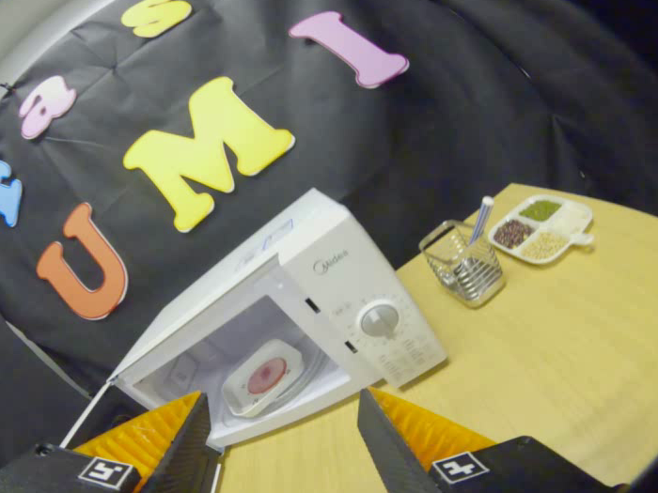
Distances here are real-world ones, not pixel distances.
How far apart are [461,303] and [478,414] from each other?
0.221 metres

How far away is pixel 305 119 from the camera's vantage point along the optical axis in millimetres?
611

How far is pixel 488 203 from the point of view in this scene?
1.084ft

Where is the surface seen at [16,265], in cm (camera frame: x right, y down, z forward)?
(-90.4, 2.6, 51.9)

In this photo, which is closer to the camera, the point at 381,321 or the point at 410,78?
the point at 381,321

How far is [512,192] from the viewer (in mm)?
648

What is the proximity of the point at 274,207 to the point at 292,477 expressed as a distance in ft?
1.915

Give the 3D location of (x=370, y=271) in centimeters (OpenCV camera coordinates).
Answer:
(4.1, 2.7, 29.2)

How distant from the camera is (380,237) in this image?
2.260 ft

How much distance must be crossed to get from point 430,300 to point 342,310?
0.853ft

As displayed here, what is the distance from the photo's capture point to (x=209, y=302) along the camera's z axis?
319 millimetres

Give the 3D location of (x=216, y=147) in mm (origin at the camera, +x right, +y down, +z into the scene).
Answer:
(-241, -260, 614)

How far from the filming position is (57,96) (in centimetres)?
49.4

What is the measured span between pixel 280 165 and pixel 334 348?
46.1cm

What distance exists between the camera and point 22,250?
0.527m

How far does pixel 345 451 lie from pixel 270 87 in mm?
775

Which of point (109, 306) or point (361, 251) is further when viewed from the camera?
point (109, 306)

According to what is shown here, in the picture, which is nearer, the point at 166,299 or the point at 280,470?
the point at 280,470

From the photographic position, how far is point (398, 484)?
0.071 meters

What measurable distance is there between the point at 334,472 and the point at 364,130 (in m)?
0.697

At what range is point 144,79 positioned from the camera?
0.566m
